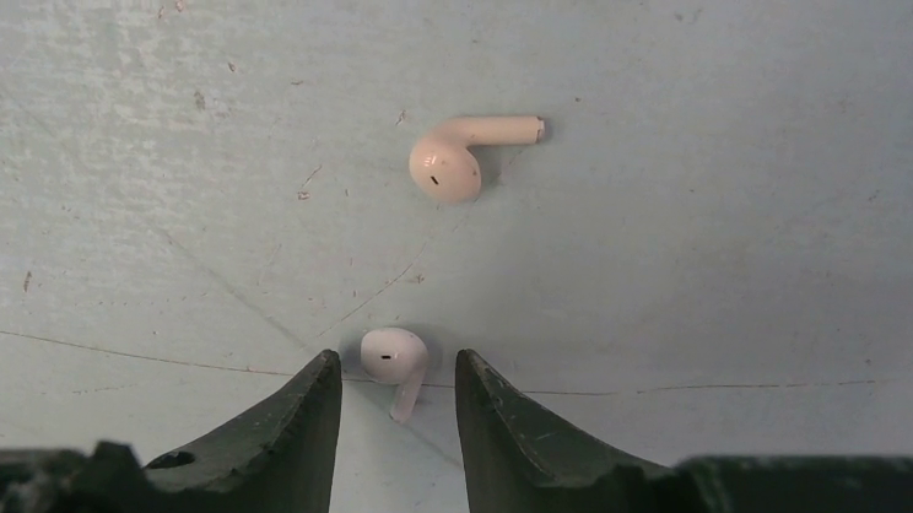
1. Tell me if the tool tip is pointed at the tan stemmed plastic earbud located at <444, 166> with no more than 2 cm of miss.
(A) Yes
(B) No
B
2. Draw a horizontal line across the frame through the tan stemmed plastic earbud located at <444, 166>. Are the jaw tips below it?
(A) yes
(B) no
A
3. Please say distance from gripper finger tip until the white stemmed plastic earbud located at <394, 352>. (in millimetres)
2 mm
